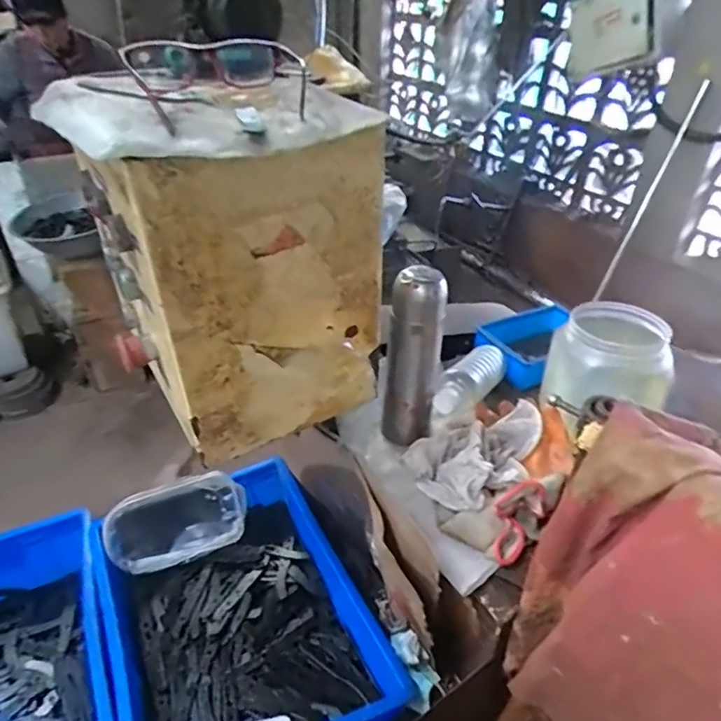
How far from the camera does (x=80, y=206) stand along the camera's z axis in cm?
194.2

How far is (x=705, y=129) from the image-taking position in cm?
211.8

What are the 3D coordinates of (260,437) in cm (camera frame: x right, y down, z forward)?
(-9.7, 7.5, 52.8)

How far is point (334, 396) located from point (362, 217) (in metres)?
0.19

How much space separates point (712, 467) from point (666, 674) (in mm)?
157

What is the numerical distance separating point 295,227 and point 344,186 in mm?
52

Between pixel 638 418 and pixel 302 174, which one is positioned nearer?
pixel 302 174

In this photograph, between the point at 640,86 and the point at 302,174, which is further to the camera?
the point at 640,86

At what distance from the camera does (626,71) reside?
235.2 centimetres

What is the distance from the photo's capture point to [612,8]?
7.140 feet

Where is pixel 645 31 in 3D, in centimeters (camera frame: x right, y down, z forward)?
(110.1, -126.9, 208.8)

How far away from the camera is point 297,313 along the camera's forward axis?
1.560 feet

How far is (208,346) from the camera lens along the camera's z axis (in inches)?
17.53

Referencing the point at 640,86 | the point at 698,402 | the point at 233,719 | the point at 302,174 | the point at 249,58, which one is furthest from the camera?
the point at 640,86

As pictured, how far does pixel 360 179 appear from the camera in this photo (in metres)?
0.44

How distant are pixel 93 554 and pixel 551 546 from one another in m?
0.63

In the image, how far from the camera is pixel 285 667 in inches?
27.04

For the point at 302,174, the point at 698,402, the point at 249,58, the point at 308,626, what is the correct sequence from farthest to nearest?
the point at 698,402 → the point at 308,626 → the point at 249,58 → the point at 302,174

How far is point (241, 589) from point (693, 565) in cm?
58.3

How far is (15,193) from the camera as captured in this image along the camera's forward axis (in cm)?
210.1

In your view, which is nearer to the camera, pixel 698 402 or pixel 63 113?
pixel 63 113

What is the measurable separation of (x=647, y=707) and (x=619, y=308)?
0.49 metres

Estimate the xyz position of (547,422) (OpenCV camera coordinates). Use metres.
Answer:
(0.223, 0.074, 0.645)
